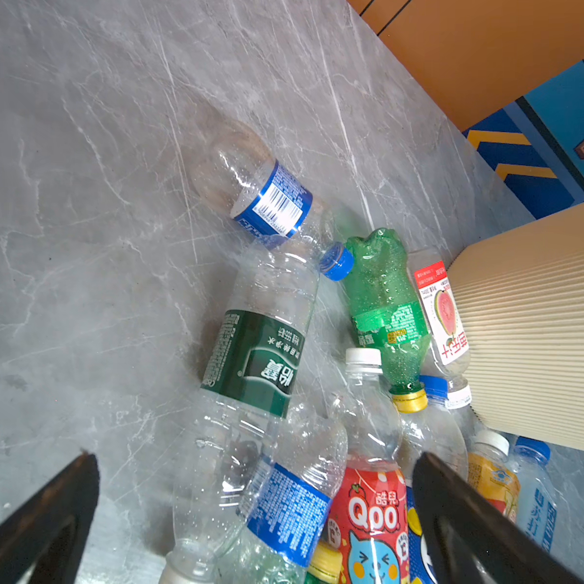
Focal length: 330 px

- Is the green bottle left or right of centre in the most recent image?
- Right.
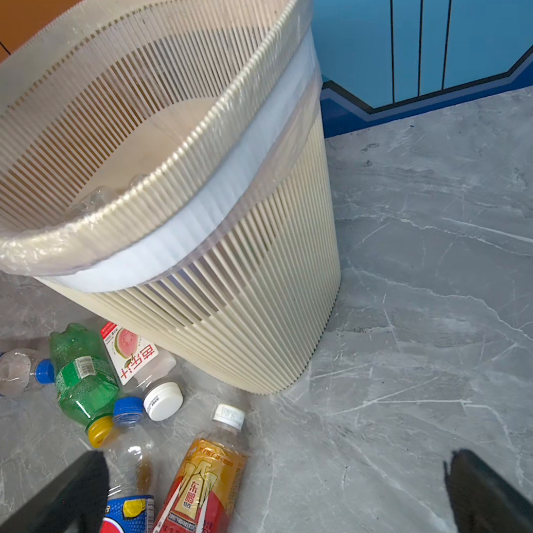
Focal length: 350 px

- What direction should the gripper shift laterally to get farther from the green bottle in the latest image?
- Right.
